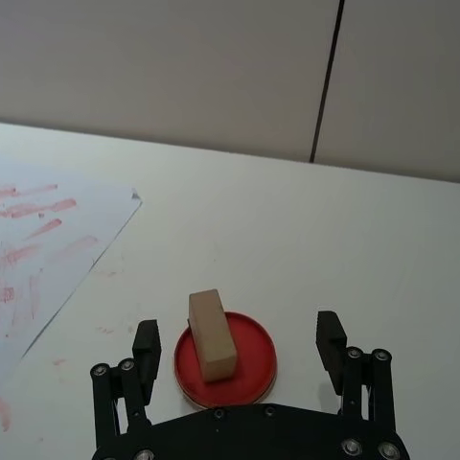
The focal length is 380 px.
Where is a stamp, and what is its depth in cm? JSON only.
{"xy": [211, 336], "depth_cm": 21.1}
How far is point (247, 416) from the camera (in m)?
0.111
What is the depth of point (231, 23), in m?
0.324
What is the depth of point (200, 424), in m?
0.109
